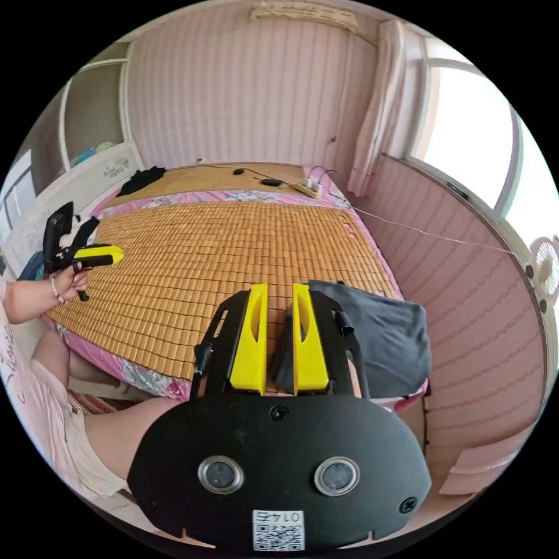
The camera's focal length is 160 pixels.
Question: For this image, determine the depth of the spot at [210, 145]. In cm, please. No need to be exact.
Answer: around 122 cm

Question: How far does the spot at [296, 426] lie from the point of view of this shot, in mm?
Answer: around 40 mm

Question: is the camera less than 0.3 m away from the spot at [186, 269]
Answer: no

